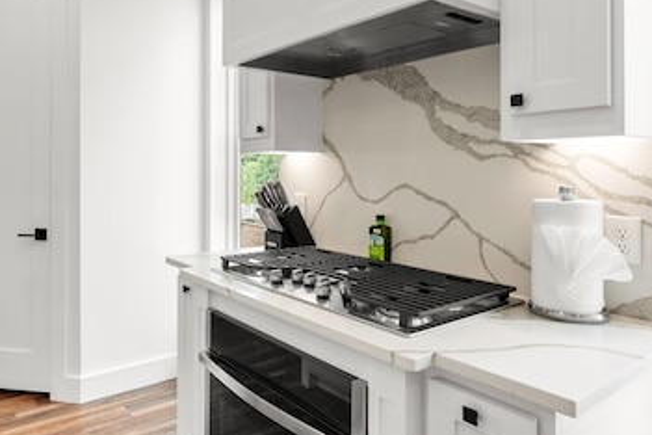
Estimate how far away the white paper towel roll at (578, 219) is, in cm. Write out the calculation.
Opposite edges: (570, 193), (570, 316)
True size: about 30.4 cm
Size in pixels = 316 - 193 = 123 px
Focal length: about 550 px
Distance = focal length * true size / size in pixels = 550 * 30.4 / 123 = 135.9 cm
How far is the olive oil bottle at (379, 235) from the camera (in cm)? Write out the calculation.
Opposite edges: (380, 214), (380, 261)
True size: about 18.0 cm
Size in pixels = 261 - 214 = 47 px
Distance = focal length * true size / size in pixels = 550 * 18.0 / 47 = 210.6 cm
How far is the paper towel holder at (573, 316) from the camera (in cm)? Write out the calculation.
Opposite edges: (529, 310), (609, 316)
True size: about 19.7 cm
Size in pixels = sqrt((609 - 529)^2 + (316 - 310)^2) = 80 px
Distance = focal length * true size / size in pixels = 550 * 19.7 / 80 = 135.4 cm
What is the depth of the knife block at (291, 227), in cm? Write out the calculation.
Opposite edges: (268, 239), (314, 239)
True size: about 20.6 cm
Size in pixels = 314 - 268 = 46 px
Distance = focal length * true size / size in pixels = 550 * 20.6 / 46 = 246.3 cm
